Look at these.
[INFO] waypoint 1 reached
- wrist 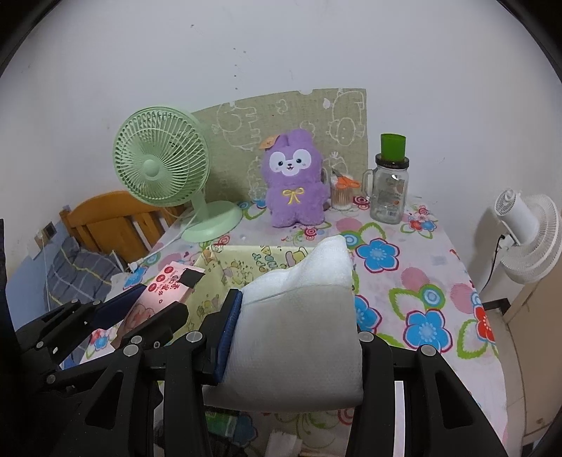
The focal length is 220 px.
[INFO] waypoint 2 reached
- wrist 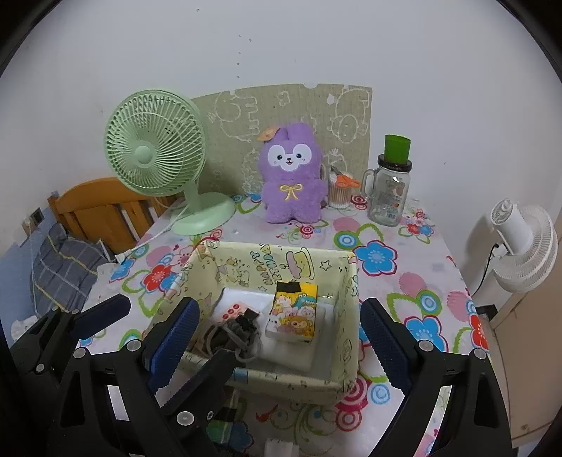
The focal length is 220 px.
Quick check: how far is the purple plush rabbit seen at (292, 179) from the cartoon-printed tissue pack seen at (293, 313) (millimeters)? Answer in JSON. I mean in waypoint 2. {"value_mm": 274}
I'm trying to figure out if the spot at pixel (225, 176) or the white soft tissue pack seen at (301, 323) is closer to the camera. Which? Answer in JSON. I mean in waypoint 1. {"value": "white soft tissue pack seen at (301, 323)"}
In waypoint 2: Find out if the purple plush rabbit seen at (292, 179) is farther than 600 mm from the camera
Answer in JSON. {"value": false}
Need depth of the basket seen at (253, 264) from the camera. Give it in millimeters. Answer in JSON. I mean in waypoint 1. {"value_mm": 287}
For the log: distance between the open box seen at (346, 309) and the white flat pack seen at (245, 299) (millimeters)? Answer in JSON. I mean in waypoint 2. {"value_mm": 156}
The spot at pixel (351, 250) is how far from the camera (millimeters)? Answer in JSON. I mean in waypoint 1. {"value_mm": 383}
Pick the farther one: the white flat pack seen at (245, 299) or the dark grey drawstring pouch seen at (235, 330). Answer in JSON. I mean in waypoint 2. {"value": "white flat pack"}
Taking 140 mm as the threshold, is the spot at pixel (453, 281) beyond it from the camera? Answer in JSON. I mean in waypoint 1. {"value": true}
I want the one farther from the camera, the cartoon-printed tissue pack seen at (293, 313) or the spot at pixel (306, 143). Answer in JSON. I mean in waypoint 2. {"value": "spot at pixel (306, 143)"}
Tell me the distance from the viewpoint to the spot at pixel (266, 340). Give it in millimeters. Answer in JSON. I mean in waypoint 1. {"value_mm": 77}
